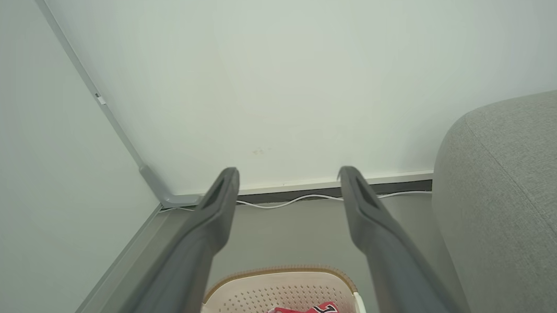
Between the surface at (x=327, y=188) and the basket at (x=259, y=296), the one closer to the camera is the basket at (x=259, y=296).
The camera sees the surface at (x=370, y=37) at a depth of fifty-one centimetres.
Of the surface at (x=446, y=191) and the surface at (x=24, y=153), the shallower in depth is the surface at (x=446, y=191).
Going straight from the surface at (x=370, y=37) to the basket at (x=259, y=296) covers fifty-five centimetres.
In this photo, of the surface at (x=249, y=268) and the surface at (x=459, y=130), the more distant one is the surface at (x=249, y=268).
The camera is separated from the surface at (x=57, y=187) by fifty-seven centimetres.
